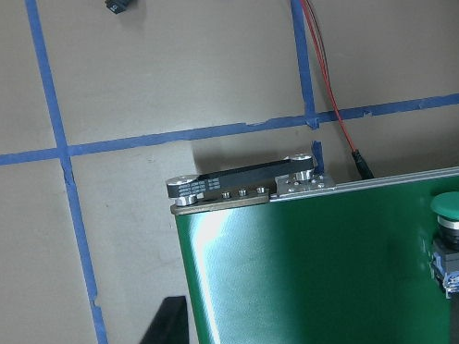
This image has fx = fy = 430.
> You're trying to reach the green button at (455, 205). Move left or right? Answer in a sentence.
Pretty sure it's right.
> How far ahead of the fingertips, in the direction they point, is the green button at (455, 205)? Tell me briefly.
About 0.166m along the axis.
